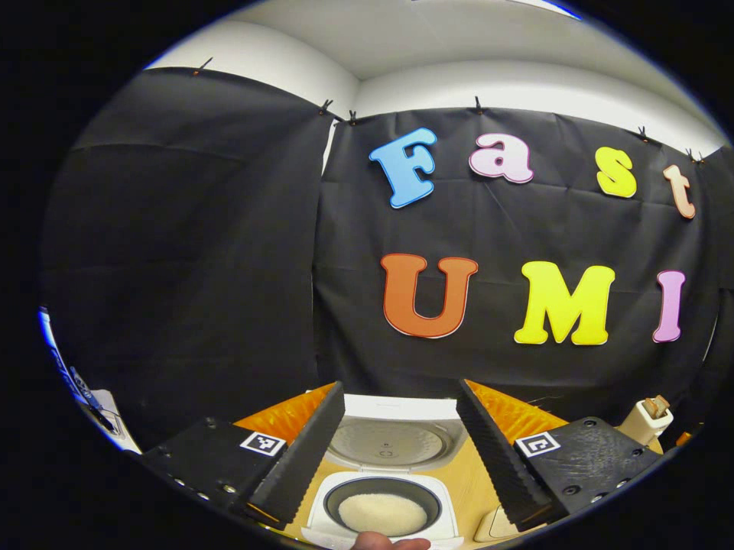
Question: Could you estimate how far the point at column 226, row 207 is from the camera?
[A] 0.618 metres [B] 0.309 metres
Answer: [A]

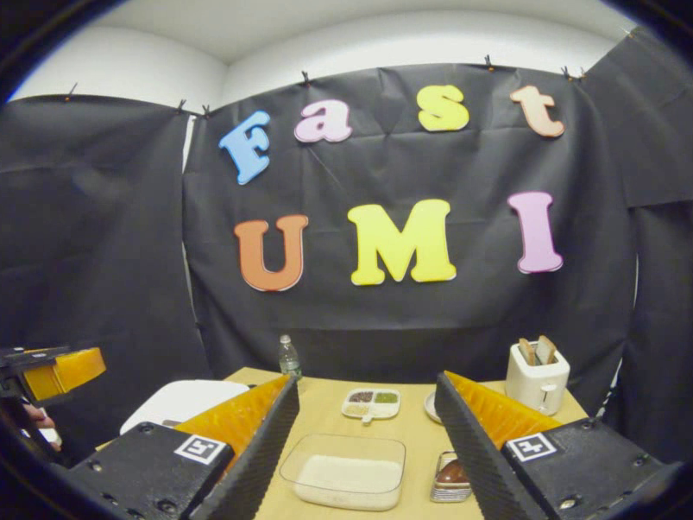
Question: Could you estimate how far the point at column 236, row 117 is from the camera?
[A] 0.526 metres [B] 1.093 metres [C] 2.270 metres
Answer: [B]

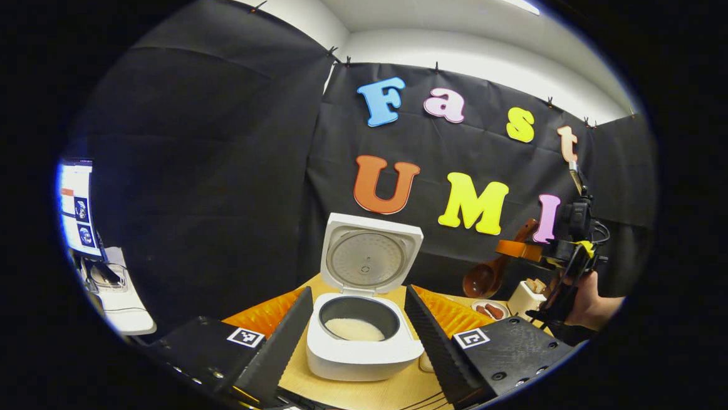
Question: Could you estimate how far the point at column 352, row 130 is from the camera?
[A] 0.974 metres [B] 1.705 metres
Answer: [A]

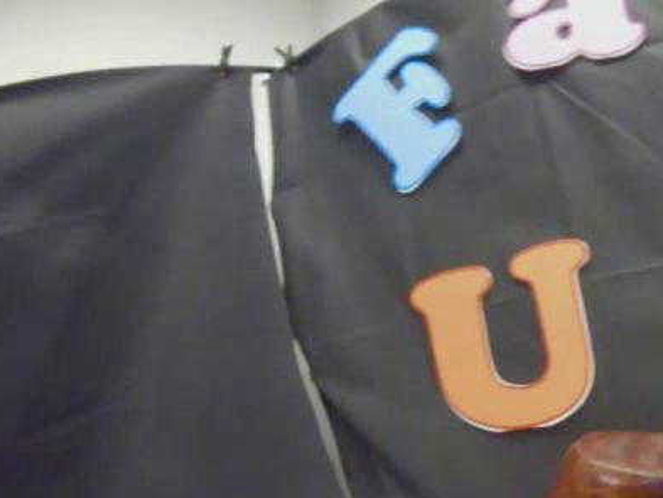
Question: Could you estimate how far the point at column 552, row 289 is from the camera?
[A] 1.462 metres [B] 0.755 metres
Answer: [B]

